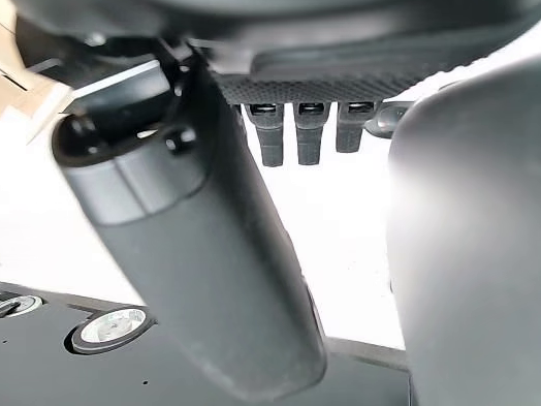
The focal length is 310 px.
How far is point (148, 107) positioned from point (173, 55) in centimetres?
1.2

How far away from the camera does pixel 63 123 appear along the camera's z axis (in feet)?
0.218

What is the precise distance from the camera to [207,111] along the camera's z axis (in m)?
0.066

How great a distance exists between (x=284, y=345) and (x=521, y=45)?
1.643 ft

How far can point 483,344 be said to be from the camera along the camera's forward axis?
0.365 feet

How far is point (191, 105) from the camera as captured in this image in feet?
0.207

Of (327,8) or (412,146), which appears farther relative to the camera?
(412,146)

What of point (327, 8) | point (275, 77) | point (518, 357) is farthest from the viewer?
point (518, 357)

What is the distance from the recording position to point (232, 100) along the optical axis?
3.64 inches

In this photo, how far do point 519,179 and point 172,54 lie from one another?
0.118m

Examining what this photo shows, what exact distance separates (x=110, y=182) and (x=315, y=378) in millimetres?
93

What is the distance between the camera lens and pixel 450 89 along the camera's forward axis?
10.5 centimetres

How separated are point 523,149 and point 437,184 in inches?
1.59

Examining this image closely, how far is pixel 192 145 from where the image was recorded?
0.063 m

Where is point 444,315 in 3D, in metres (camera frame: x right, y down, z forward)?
(0.069, 0.045, 0.126)

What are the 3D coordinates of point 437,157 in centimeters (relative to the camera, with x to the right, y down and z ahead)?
(5.2, -1.4, 9.8)

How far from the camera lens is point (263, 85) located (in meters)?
0.081

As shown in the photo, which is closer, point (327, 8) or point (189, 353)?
point (327, 8)

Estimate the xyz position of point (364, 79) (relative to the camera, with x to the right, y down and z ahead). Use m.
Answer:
(0.022, -0.029, 0.073)

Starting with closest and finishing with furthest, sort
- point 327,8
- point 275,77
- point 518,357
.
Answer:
point 327,8 < point 275,77 < point 518,357

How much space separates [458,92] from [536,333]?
7.9 cm

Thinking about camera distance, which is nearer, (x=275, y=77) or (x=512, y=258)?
(x=275, y=77)

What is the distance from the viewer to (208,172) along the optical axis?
66 mm
